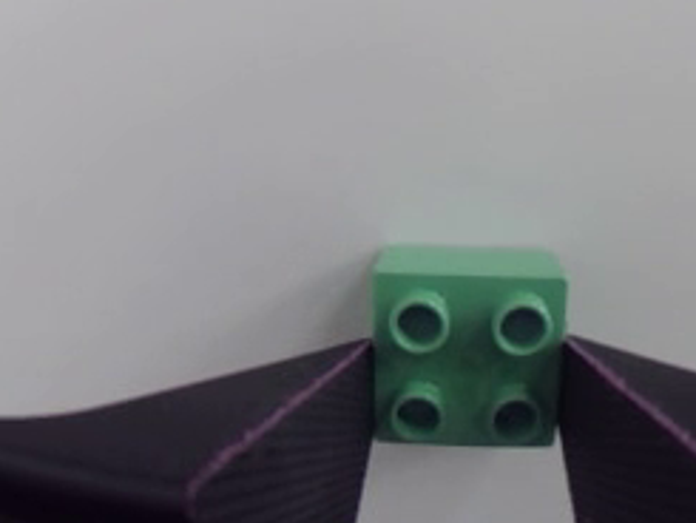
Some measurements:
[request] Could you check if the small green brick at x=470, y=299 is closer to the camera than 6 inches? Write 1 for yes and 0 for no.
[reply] 1
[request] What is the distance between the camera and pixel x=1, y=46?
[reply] ~4.7 inches
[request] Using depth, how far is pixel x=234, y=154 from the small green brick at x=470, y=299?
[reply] ~2.0 inches
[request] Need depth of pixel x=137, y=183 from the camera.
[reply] ~4.9 inches
